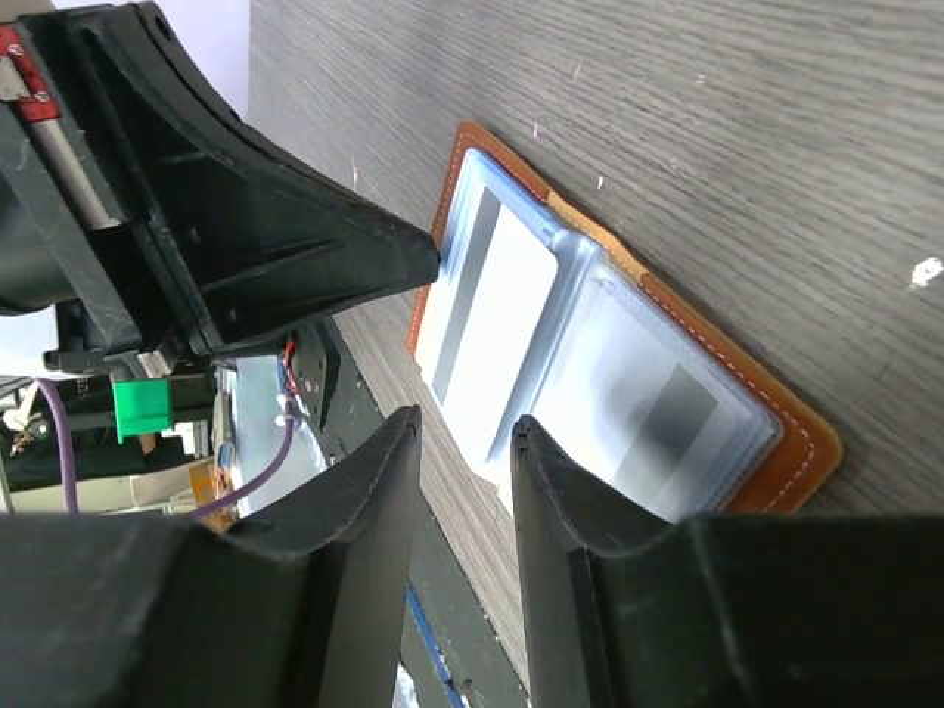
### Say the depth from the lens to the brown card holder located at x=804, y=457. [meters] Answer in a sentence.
The z-distance from the camera to the brown card holder is 0.107 meters.

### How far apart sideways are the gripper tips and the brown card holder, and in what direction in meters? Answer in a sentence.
Lining my fingers up with the brown card holder takes a sideways move of 0.064 meters right.

